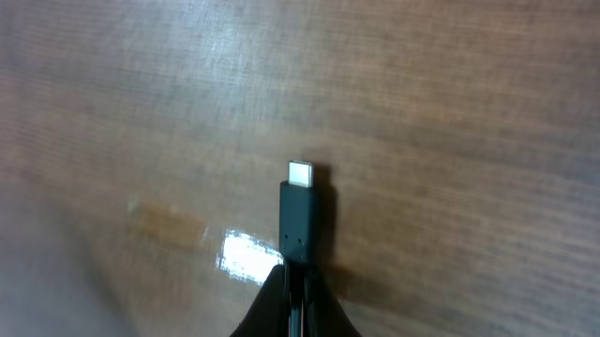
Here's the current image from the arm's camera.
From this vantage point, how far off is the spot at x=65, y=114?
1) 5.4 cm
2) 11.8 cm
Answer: 2) 11.8 cm
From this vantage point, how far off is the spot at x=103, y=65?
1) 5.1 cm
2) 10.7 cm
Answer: 2) 10.7 cm
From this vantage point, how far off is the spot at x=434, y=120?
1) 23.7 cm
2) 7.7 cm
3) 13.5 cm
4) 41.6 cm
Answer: 2) 7.7 cm
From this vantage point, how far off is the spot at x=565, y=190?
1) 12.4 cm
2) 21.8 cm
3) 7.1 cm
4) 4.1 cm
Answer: 3) 7.1 cm
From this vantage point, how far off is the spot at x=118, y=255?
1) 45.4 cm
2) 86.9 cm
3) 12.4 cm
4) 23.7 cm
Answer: 3) 12.4 cm
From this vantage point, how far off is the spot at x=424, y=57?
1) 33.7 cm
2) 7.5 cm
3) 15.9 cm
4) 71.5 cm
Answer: 2) 7.5 cm
